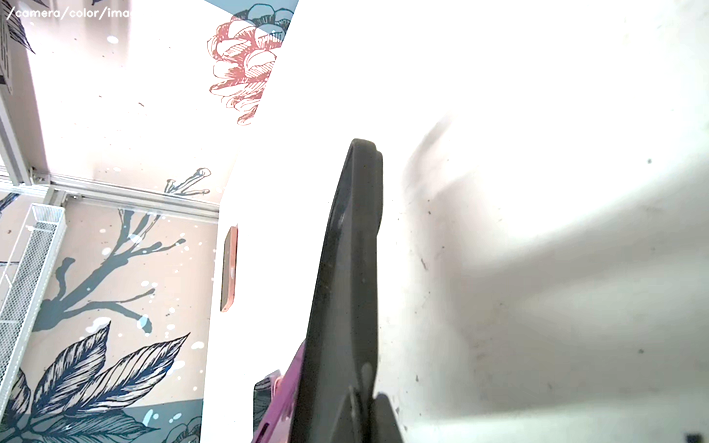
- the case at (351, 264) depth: 10.8cm
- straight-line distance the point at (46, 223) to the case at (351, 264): 88.6cm
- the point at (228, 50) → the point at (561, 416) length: 67.0cm
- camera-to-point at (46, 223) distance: 71.5cm
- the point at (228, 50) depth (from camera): 60.0cm
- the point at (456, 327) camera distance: 16.2cm
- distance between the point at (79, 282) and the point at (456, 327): 90.6cm
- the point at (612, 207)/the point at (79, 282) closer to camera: the point at (612, 207)
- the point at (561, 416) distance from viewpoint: 11.5cm
